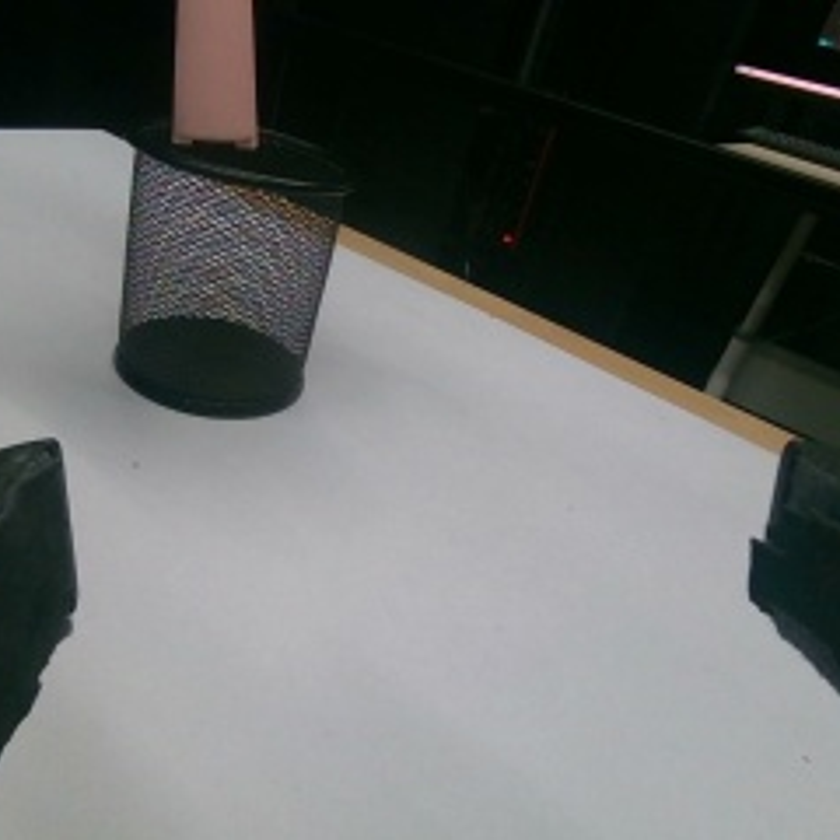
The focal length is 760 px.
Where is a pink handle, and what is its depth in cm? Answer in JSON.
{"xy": [208, 43], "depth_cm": 29.9}
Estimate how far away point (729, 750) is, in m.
0.216
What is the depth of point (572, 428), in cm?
37.5
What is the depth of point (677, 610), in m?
0.268
